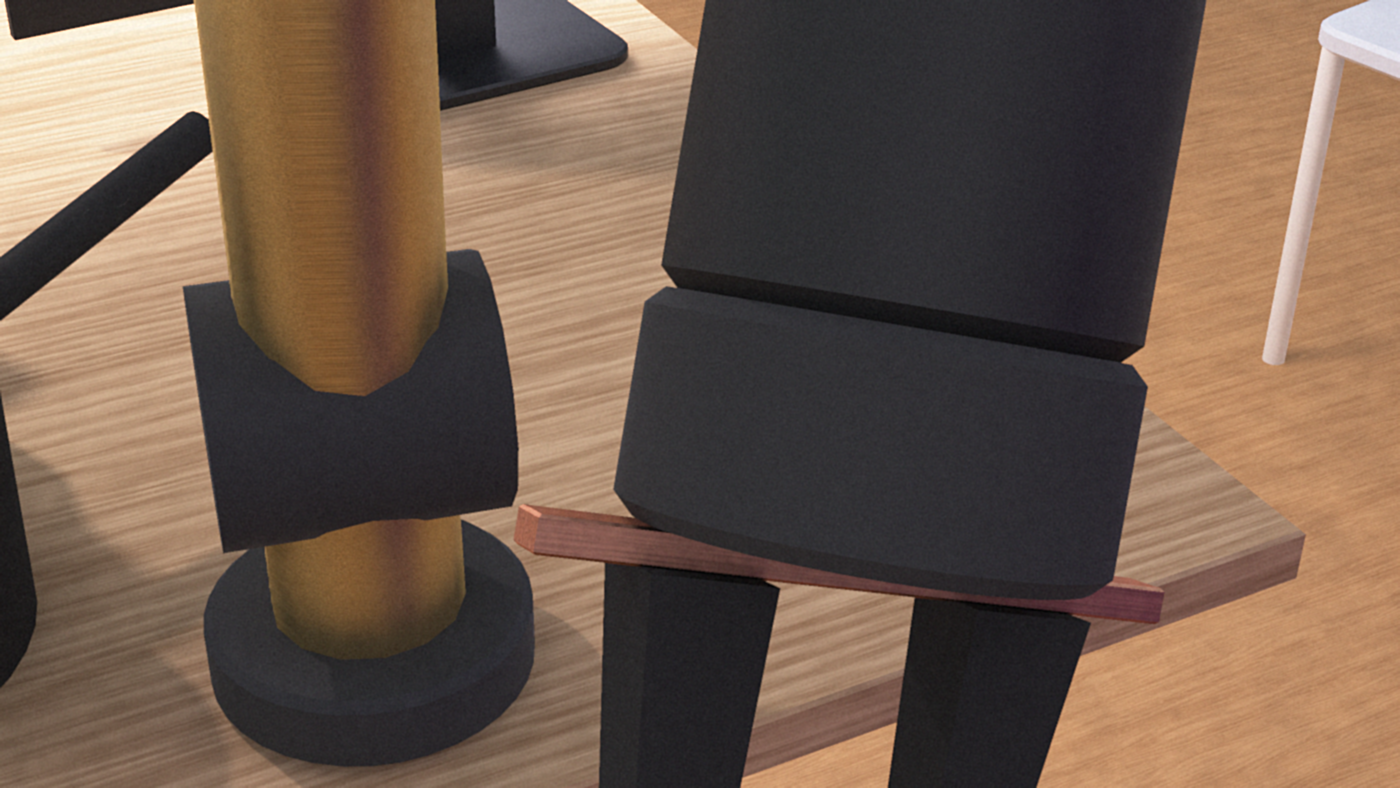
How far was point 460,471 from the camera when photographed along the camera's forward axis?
0.766m

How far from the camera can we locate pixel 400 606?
80.8 centimetres

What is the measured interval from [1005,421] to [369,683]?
0.563 m

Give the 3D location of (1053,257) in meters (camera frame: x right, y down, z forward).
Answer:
(0.049, -0.019, 0.281)

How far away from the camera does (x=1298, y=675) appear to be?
6.935ft

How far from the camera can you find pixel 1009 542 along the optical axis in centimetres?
28.2

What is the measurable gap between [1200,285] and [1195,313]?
0.078 metres

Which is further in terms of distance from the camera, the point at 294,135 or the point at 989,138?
the point at 294,135

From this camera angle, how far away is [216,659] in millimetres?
820

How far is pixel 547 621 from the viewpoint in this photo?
0.892 metres

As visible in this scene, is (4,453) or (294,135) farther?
(4,453)

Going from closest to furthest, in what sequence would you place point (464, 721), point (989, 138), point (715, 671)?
1. point (989, 138)
2. point (715, 671)
3. point (464, 721)

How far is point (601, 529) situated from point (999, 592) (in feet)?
0.189

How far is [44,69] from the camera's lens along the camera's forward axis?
136.7 centimetres

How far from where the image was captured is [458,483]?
77.1 centimetres

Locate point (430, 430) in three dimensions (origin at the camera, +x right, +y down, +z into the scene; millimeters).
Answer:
(-100, 13, 754)

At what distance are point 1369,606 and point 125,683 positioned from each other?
1668mm

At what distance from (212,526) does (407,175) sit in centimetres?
30.6

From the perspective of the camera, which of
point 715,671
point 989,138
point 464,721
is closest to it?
point 989,138

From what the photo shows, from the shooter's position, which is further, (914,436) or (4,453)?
(4,453)

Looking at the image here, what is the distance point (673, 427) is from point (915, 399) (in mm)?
37

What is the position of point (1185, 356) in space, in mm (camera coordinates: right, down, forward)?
(626, -48, 2633)

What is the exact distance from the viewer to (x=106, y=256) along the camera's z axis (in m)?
1.156
